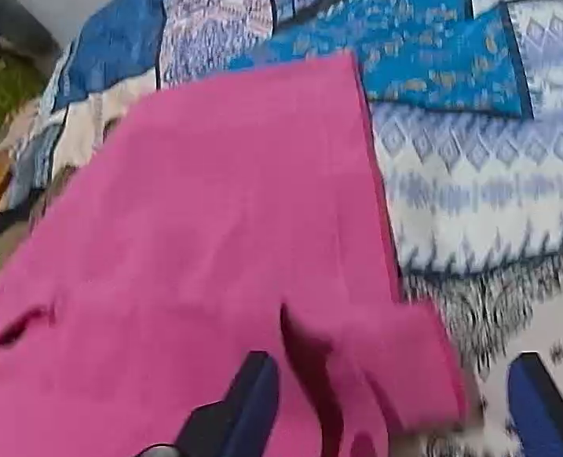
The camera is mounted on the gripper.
(1) How far from the camera would you say pixel (383, 239) is? Answer in a sentence.
Solution: Pixel (383, 239) sits about 23.6 centimetres away.
(2) i need the depth for pixel (213, 17)
Answer in a sentence.
Solution: I'd say 61.5 centimetres.
(3) Would you say pixel (5, 269) lies more than 10 centimetres from where the camera is?
Solution: yep
(4) How far into the scene is pixel (323, 59), counting from the camera? Tell me briefly.
Solution: Approximately 32.0 centimetres.
